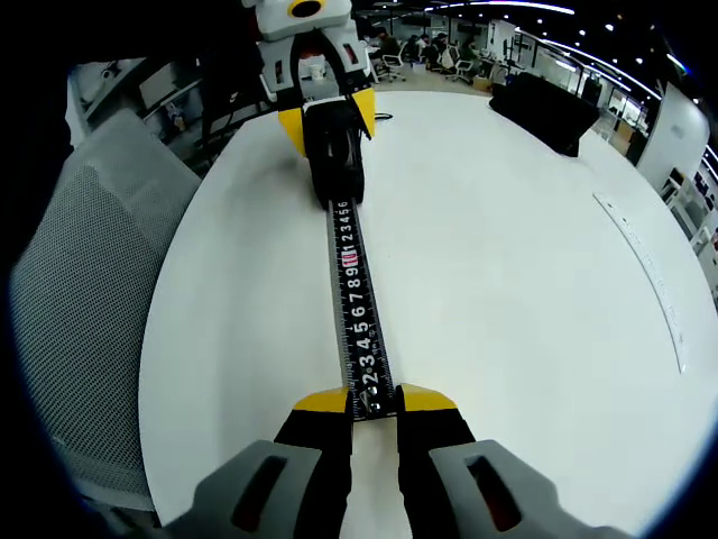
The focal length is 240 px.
Q: Which is the more distant of the blade at (351, 281) and the point at (441, 408)?
A: the point at (441, 408) B: the blade at (351, 281)
A: B
Q: How much extra distance from the camera does the case at (336, 158) have compared with the point at (327, 384)?
A: 1.6 cm B: 2.6 cm C: 4.2 cm
A: C
Q: Camera distance of the point at (548, 332)?
A: 18.4 cm B: 13.0 cm
A: B
